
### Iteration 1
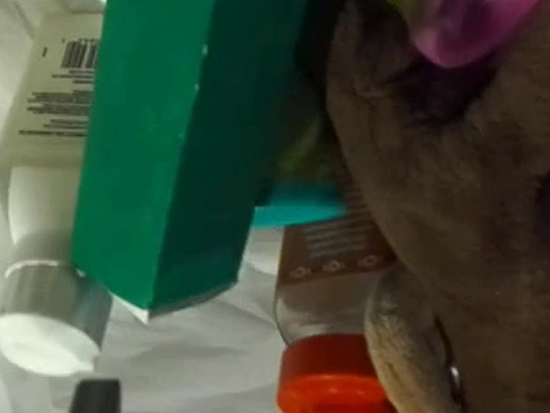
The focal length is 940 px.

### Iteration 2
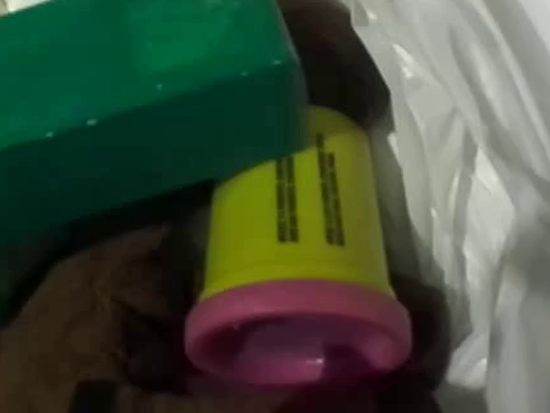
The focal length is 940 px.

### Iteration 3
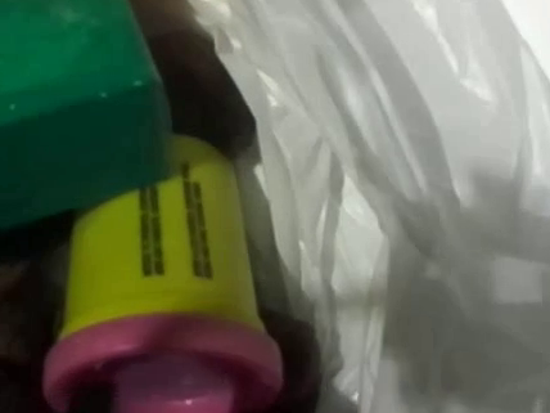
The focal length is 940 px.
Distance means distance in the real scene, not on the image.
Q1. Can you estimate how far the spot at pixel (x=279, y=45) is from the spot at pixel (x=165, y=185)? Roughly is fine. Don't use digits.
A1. Four centimetres

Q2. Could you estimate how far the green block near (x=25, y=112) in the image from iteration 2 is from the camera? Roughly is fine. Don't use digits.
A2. Nineteen centimetres

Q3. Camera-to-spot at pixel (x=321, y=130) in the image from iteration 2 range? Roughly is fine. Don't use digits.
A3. Twenty-two centimetres

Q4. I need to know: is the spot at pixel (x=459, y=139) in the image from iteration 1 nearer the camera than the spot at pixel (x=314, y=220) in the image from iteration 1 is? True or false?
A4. True

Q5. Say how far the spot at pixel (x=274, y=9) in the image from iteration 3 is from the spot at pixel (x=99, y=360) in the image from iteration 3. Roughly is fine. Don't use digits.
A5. Eight centimetres

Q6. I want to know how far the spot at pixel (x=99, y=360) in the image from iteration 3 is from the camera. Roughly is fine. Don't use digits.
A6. Eighteen centimetres

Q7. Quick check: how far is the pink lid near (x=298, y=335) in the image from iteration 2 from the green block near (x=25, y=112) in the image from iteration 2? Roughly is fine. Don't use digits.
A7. Eight centimetres

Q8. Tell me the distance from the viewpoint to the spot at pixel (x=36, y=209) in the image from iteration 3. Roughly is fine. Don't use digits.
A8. Nineteen centimetres

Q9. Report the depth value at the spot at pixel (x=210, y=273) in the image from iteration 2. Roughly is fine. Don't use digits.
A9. Twenty-one centimetres

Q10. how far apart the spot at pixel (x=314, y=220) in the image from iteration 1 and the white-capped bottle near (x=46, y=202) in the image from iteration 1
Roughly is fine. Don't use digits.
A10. Eight centimetres

